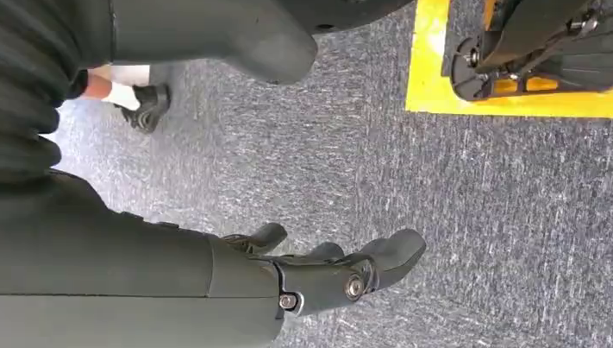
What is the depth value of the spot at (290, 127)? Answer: Around 984 mm.
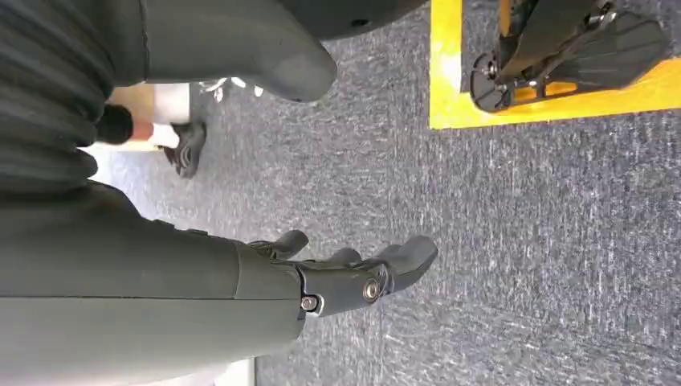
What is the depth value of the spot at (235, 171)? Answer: Around 1312 mm.
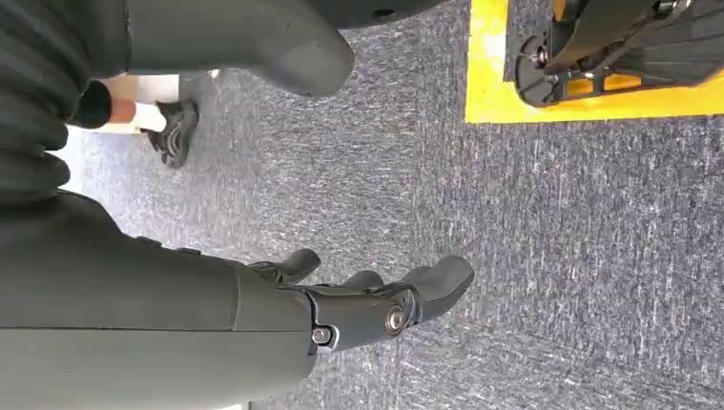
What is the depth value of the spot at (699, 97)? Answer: Around 508 mm.
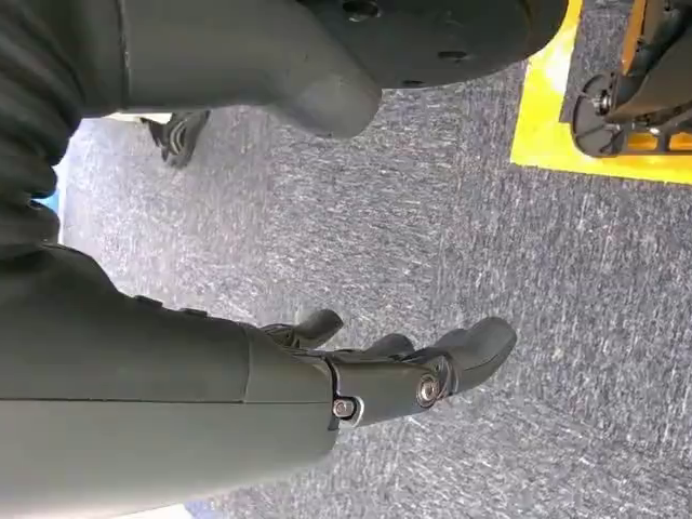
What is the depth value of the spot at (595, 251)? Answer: Around 614 mm.
